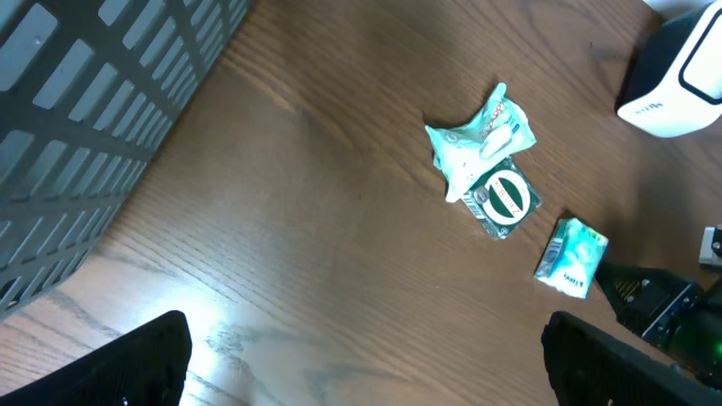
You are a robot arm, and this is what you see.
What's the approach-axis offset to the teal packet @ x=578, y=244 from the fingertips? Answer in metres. 0.265 m
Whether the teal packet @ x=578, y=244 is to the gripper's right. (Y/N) Y
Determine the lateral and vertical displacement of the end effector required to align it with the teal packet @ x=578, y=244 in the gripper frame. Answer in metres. right by 0.232 m, down by 0.140 m
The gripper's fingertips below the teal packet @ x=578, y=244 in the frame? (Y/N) Y
